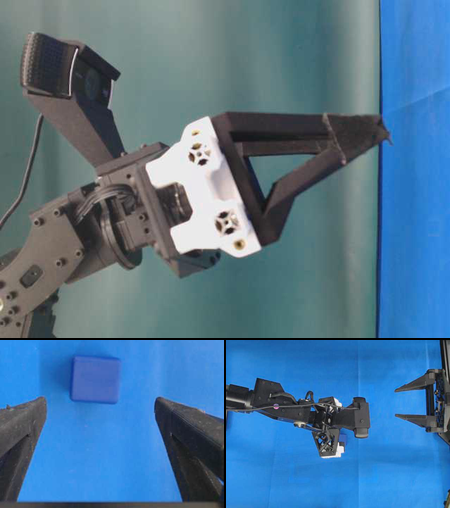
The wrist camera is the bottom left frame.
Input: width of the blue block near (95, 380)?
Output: Roughly 0.040 meters.
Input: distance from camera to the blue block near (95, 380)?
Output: Roughly 0.263 meters.
